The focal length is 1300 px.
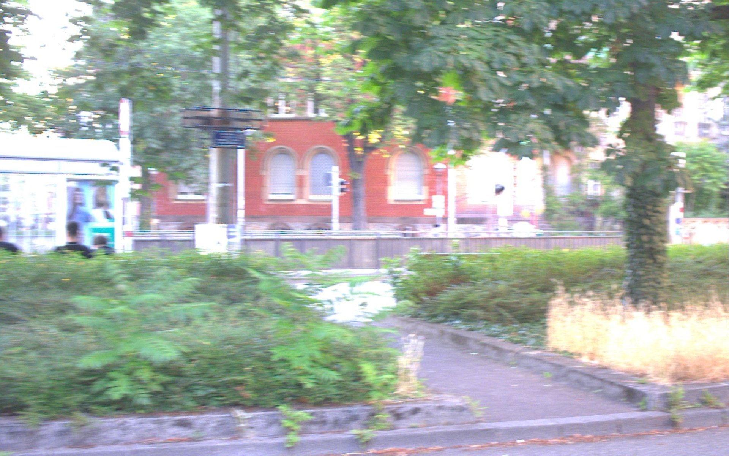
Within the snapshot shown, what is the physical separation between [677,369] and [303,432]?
3522mm

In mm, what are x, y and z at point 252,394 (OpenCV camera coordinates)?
(-729, 1126, 8631)

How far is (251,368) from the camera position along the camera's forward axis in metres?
8.85

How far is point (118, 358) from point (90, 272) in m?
3.93

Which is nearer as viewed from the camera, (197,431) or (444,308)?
(197,431)

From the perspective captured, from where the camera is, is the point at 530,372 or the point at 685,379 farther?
the point at 530,372

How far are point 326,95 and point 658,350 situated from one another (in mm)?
47643

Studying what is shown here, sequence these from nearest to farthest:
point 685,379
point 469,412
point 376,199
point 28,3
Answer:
point 469,412 → point 685,379 → point 28,3 → point 376,199

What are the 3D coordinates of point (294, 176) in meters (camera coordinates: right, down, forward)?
(-3.35, -2.32, 64.14)

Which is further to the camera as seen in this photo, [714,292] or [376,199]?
[376,199]

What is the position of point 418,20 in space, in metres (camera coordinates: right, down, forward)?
(0.53, -1.89, 12.21)

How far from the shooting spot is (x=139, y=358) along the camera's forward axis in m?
8.50

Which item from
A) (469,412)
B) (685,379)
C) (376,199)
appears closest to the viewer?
(469,412)

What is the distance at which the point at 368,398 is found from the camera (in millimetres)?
9025

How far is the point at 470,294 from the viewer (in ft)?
48.2

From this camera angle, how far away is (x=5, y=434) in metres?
7.93

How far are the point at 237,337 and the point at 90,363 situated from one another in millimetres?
1211

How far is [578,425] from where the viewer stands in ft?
30.3

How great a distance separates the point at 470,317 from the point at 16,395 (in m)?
7.11

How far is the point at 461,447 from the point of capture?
8771 millimetres

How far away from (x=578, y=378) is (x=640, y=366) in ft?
1.77

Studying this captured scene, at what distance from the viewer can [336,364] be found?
8.93 m

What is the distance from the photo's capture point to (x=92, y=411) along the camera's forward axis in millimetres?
8368
